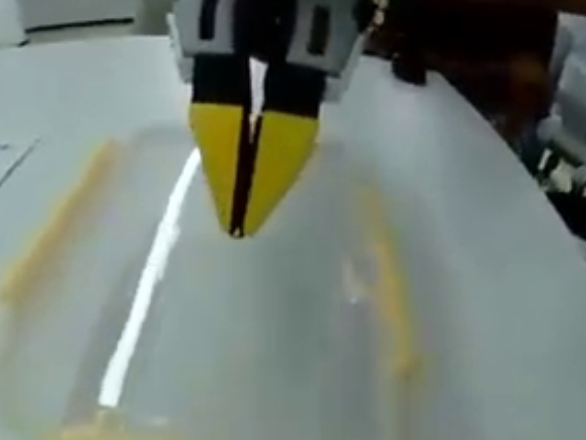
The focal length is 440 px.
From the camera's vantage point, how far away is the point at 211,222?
303mm

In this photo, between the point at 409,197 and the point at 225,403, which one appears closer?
the point at 225,403

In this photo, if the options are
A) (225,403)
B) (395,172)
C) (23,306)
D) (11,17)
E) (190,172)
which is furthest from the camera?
(11,17)

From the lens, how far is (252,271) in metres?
0.270

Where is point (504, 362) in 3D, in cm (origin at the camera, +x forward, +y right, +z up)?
(24.8, 14.3, -7.9)

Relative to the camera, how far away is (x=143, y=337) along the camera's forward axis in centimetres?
21.4

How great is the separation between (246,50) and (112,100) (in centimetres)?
36.5

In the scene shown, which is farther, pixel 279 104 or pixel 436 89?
pixel 436 89

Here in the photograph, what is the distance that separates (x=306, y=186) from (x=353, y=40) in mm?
197

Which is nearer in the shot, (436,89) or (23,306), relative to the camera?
(23,306)

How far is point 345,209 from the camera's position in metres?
0.345

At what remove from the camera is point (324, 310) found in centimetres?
25.4

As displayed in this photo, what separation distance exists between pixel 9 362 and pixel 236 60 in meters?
0.187

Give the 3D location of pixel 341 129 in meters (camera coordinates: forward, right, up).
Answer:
(0.475, 0.057, 0.100)

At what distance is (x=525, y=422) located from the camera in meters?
0.215

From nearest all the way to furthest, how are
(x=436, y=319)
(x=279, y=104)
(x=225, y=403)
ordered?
(x=279, y=104), (x=225, y=403), (x=436, y=319)

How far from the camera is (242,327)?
0.232 metres

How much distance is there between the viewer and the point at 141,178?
1.109ft

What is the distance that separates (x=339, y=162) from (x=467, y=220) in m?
0.128

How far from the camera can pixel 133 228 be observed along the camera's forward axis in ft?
0.941

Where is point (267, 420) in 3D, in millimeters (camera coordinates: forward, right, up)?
(189, -9, -93)

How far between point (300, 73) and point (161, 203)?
0.608ft

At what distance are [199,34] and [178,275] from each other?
14.7 cm
